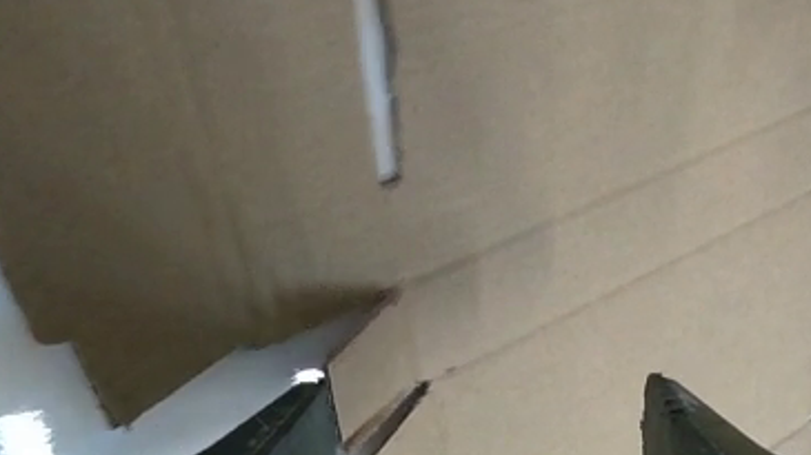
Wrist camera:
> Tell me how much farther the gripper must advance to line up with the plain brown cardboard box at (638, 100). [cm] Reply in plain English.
Measured along the approach axis, the fingertips are short of the plain brown cardboard box at (638, 100) by 5.3 cm.
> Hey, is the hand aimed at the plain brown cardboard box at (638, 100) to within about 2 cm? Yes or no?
No.
